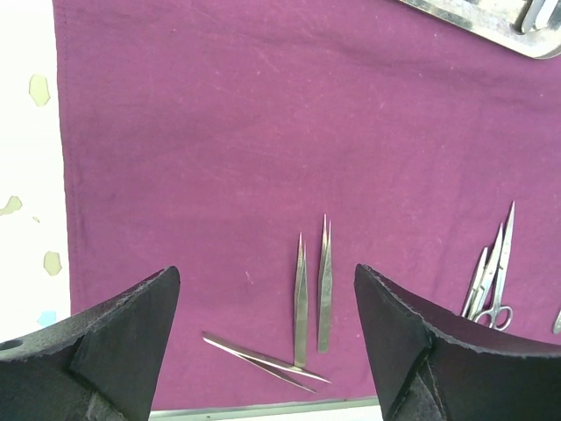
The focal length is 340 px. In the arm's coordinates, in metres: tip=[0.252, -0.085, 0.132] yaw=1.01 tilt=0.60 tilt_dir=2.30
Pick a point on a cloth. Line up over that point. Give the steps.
Cloth: at (223, 123)
Spot straight below the gripper: (244, 204)
Offset right in the image ≈ -0.014 m
Offset up in the image ≈ 0.060 m
Image right, in the arm's axes = (cos(yaw), sin(yaw)) = (cos(1.01), sin(1.01)) = (0.532, 0.847)
Image up, in the arm's axes = (-sin(yaw), cos(yaw)) = (-0.847, 0.532)
Move = offset right × image right + offset up × image up = -0.014 × (0.532, 0.847) + 0.060 × (-0.847, 0.532) = (-0.058, 0.020) m
Goal = tip + move = (0.252, -0.085) + (-0.058, 0.020) = (0.194, -0.065) m
Distance to move = √((-0.058)² + 0.020²) = 0.061 m
Already lined up (within 0.02 m)? 0.061 ≥ 0.02, so no
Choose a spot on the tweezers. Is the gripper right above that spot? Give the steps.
Tweezers: at (326, 276)
Spot straight below the gripper: (244, 204)
Offset right in the image ≈ 0.066 m
Offset up in the image ≈ -0.064 m
Image right, in the arm's axes = (cos(yaw), sin(yaw)) = (cos(1.01), sin(1.01)) = (0.532, 0.847)
Image up, in the arm's axes = (-sin(yaw), cos(yaw)) = (-0.847, 0.532)
Move = offset right × image right + offset up × image up = 0.066 × (0.532, 0.847) + (-0.064) × (-0.847, 0.532) = (0.089, 0.022) m
Goal = tip + move = (0.252, -0.085) + (0.089, 0.022) = (0.341, -0.063) m
Distance to move = √(0.089² + 0.022²) = 0.092 m
Lined up (within 0.02 m)? 0.092 ≥ 0.02, so no
